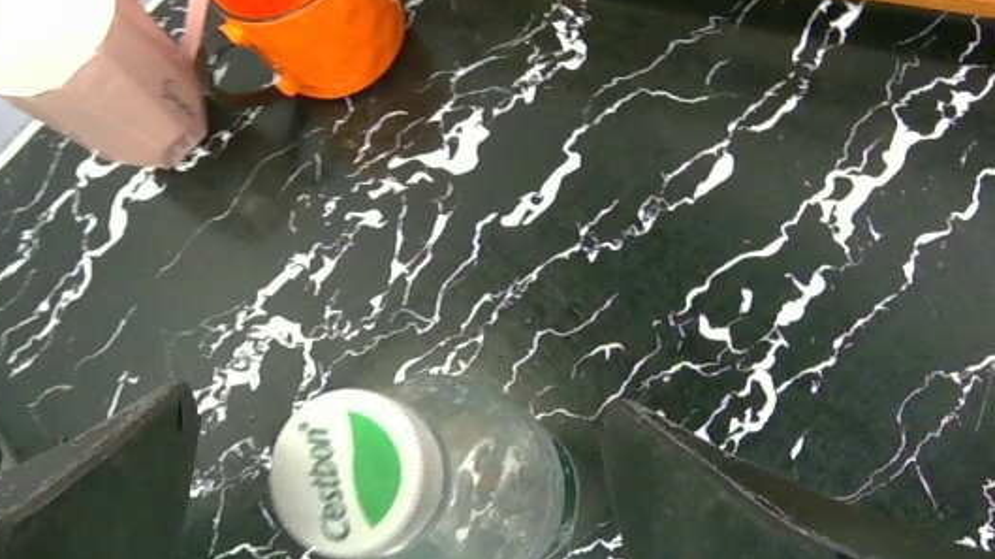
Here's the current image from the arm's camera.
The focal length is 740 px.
Which side of the pink mug, left or right as the camera sees it, would you poke so that it slides farther from the cap at x=358, y=462?
Right.

Reading the camera's view from left to right, is the gripper reached after the pink mug?
Yes.

Advising a photographer using on-camera flash on two matching objects: which risks being underexposed, the pink mug or the cap at x=358, y=462?
The pink mug.

If the image is revealed gradually from the bottom up, which of the cap at x=358, y=462 or the pink mug appears last?
The pink mug.

Suppose a laser rangefinder on the camera measures both. Which reflection returns later, the pink mug or the cap at x=358, y=462?
The pink mug.

